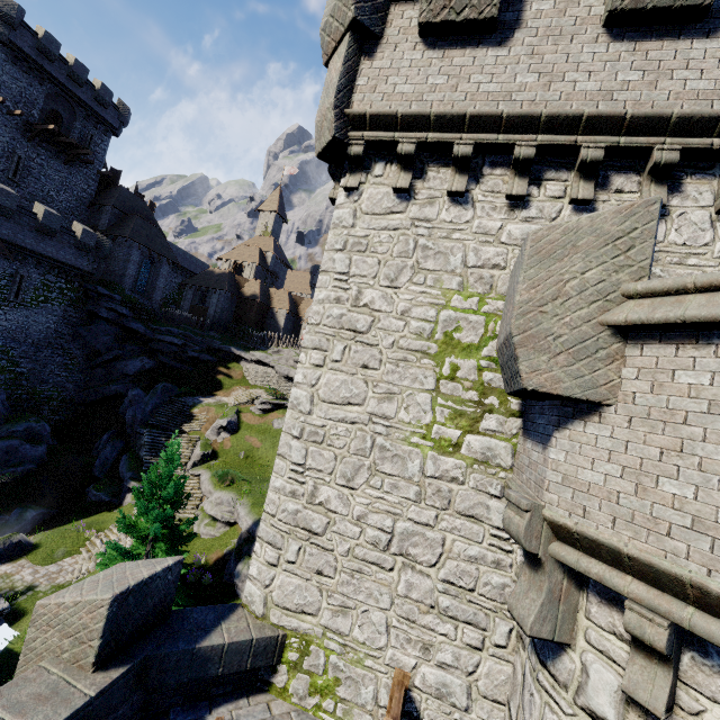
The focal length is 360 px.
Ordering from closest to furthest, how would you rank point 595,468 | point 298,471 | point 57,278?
1. point 595,468
2. point 298,471
3. point 57,278

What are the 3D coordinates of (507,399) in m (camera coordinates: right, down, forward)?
(2.39, 0.64, 5.80)

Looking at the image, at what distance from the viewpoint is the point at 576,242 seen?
3914mm

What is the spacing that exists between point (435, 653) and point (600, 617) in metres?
2.94

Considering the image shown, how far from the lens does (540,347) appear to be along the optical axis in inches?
152

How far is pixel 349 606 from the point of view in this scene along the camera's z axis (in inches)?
236

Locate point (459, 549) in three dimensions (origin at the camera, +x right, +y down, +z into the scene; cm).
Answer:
(157, 300, 569)

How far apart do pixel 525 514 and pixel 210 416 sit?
32.5 metres

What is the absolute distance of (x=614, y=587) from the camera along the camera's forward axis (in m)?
3.38

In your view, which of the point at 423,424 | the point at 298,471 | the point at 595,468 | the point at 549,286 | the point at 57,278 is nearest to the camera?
the point at 595,468

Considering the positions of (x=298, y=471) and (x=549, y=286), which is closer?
(x=549, y=286)

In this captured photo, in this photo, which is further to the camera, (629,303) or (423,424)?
(423,424)

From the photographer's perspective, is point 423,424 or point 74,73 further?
point 74,73

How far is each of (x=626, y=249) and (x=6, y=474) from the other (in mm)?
34801

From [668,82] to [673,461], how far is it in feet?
19.6

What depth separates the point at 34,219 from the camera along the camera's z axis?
27766mm

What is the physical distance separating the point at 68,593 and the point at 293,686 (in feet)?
12.6

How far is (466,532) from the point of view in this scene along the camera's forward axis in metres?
5.70

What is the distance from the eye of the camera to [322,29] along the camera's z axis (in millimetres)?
7508

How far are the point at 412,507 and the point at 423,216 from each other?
511cm

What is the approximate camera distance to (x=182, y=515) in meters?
23.4

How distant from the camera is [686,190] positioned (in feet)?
18.3

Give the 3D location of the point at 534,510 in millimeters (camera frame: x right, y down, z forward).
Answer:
(1933, 1660, 3979)
